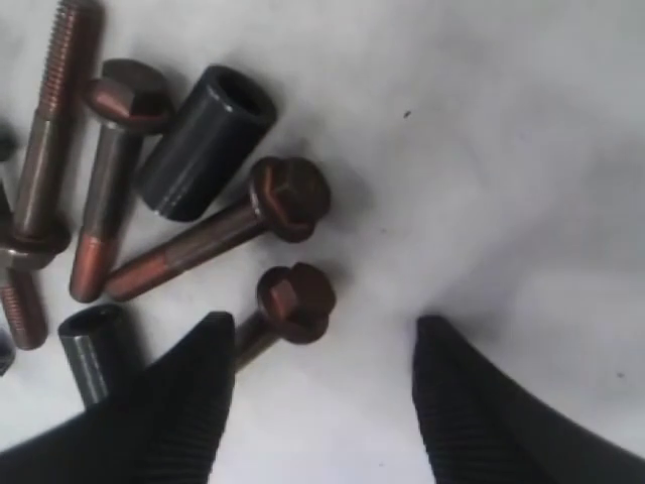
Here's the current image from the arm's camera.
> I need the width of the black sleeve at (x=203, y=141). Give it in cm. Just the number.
1.7
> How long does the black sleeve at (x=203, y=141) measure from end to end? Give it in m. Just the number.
0.037
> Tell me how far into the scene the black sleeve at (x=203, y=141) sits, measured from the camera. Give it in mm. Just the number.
104
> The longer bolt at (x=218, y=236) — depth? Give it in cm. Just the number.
11.9
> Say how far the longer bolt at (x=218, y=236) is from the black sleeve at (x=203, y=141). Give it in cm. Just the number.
2.5
